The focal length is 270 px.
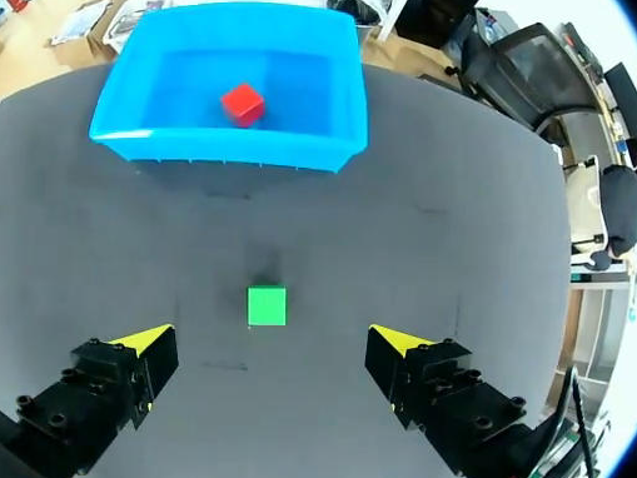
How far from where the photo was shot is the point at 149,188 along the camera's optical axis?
211mm

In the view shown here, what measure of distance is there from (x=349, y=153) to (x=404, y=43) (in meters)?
1.53

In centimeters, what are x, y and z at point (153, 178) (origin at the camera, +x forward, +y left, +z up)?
(21.2, 15.5, 5.9)

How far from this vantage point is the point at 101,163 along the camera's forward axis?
0.20 m

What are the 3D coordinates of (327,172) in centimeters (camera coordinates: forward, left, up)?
(24.6, -0.9, 6.3)

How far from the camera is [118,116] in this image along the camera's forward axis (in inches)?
6.78

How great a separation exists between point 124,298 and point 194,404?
12.6 centimetres

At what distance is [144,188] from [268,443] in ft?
0.95

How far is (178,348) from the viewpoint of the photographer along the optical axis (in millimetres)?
204

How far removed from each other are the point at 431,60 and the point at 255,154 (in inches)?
61.57

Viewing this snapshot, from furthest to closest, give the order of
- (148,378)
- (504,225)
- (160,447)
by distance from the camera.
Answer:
(504,225) > (160,447) > (148,378)

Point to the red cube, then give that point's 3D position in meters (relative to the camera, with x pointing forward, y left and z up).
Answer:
[244, 103], at (0.205, 0.062, 0.120)

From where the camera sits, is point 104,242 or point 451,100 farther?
point 451,100

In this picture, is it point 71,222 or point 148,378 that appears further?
point 71,222

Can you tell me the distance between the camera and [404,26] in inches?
44.53

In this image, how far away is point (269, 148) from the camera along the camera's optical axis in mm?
193

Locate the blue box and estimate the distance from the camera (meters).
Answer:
[229, 148], 0.193 meters

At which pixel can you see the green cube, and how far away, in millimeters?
(265, 305), 197 millimeters

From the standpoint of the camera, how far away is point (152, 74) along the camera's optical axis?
0.21m

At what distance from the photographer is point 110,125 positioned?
16.4 centimetres
